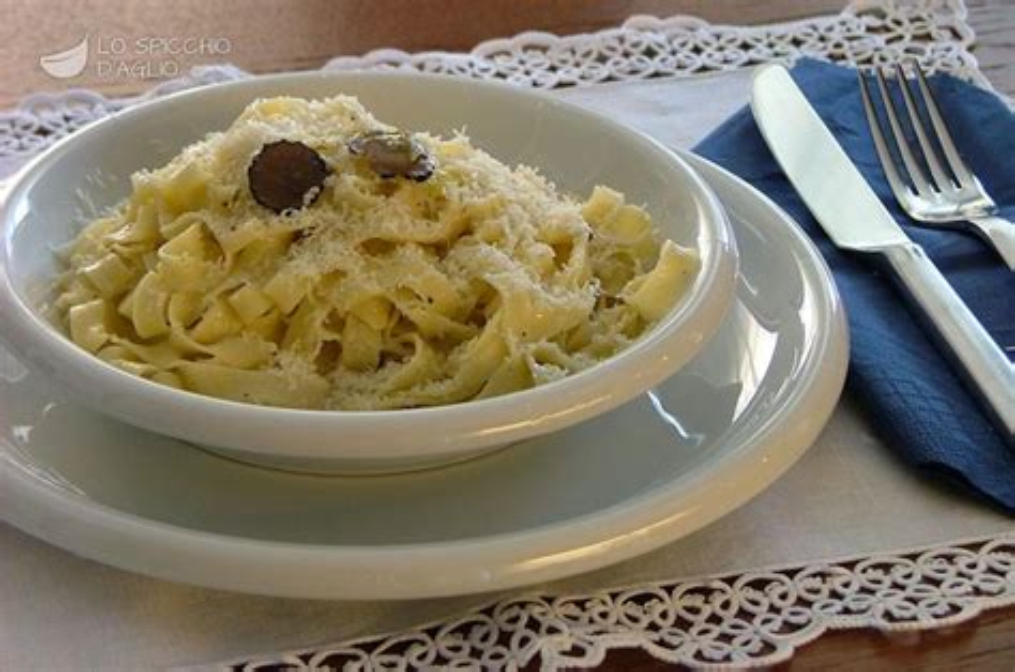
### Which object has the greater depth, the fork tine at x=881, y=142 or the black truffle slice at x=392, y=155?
the fork tine

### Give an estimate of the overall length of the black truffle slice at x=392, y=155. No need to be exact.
~2 centimeters

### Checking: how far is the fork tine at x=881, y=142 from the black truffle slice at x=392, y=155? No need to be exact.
~20 centimeters

